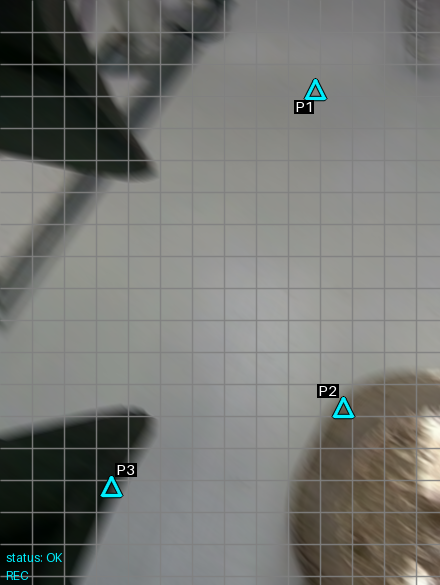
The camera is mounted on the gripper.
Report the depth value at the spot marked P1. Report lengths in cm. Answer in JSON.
{"answer_cm": 51.8}
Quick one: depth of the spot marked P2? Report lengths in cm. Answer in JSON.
{"answer_cm": 26.6}
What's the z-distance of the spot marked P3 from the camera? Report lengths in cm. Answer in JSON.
{"answer_cm": 10.5}
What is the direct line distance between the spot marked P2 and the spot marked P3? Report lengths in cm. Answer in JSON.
{"answer_cm": 18.8}
